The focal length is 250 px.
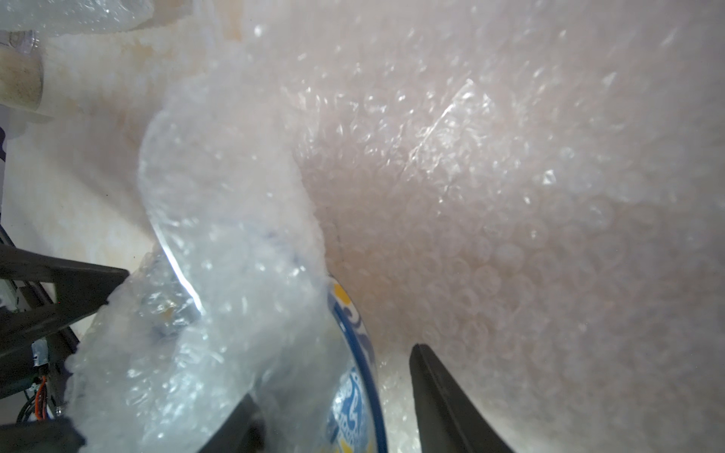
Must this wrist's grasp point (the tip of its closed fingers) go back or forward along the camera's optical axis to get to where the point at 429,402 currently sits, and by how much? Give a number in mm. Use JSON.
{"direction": "back", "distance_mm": 20}

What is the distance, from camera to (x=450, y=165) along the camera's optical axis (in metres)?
0.11

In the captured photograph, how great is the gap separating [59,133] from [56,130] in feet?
0.04

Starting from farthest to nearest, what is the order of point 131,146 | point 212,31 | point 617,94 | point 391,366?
point 131,146, point 212,31, point 391,366, point 617,94

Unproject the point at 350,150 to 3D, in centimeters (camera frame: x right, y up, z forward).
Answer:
(-0.2, 3.3, 12.9)

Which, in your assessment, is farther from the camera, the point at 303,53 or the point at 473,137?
the point at 303,53

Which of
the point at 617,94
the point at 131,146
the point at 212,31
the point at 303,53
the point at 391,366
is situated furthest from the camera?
the point at 131,146

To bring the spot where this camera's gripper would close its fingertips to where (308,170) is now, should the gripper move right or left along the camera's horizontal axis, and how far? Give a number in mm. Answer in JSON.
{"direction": "left", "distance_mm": 26}

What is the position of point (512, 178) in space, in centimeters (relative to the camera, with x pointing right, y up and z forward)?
(6.2, 1.5, 9.9)

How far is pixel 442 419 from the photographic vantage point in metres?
0.07

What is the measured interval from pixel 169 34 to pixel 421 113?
8.43 inches

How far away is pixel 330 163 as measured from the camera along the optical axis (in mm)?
135

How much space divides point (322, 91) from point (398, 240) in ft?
0.28

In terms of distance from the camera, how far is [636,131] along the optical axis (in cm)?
8.3

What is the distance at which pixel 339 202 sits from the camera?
132mm

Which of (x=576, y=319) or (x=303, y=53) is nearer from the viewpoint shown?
(x=576, y=319)

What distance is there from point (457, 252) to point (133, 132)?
28.0cm

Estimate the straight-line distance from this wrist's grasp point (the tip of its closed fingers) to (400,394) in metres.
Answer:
0.04

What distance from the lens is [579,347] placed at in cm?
9.0

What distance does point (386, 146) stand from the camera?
0.12 m

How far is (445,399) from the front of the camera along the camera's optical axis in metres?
0.07

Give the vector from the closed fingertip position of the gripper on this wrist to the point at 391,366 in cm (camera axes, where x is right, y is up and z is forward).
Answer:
(1.7, -1.5, 2.6)

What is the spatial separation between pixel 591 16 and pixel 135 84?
0.31 meters

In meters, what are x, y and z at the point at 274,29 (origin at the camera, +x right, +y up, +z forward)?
(-0.047, 0.105, 0.151)

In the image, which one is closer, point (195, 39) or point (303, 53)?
point (303, 53)

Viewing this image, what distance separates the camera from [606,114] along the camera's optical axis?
0.284 ft
